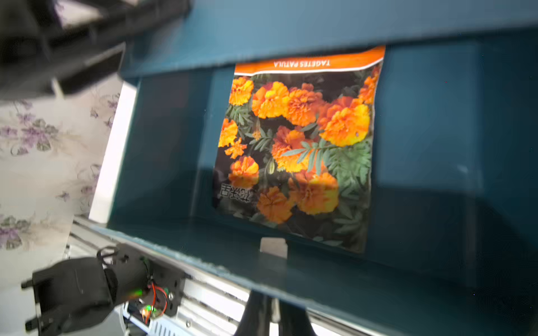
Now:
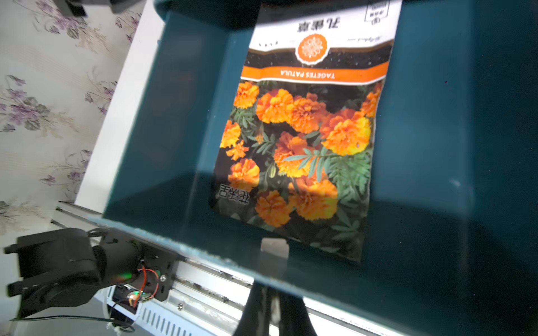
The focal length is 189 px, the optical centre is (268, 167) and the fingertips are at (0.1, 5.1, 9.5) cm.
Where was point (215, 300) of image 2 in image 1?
[220, 318]
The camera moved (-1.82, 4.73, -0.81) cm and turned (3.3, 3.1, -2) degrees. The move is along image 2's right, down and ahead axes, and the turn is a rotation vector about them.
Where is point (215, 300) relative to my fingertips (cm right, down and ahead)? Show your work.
Match in image 1: (220, 318)
Lens distortion: small
Corrected for the turn = (220, 318) rotated by (-3.3, -3.1, 2) degrees = (200, 337)
Disparity in y = 337 - 300 = 37 px
Pixels from centre = 337 - 167 = 170 px
Depth = (focal length × move down - pixels from centre × move ahead) / disparity = (189 × 4.73 - 170 × (-0.81)) / 37 = (893.97 - (-137.7)) / 37 = 1031.67 / 37 = 27.9 cm
Right of the camera ≈ -7.8 cm
Down from the camera ≈ 18.4 cm
Offset = (right, down, depth) - fingertips = (-7.8, 18.4, 27.9) - (0.1, 5.1, 9.5) = (-7.9, 13.3, 18.4) cm
Would closing now pinch that exact spot? no
